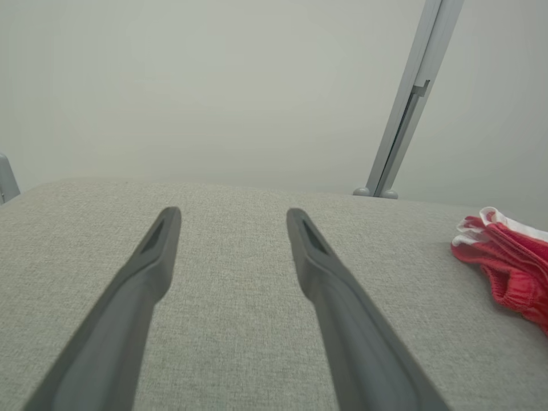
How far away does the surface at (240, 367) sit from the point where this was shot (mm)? That's 182 mm.
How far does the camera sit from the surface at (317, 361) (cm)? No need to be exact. I'd estimate 19 cm.
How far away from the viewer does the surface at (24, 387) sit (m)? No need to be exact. It's 0.15 m away.
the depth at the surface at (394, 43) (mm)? I'd estimate 568 mm.
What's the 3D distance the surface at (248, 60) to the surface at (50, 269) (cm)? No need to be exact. ~52 cm
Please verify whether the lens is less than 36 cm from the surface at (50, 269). Yes.
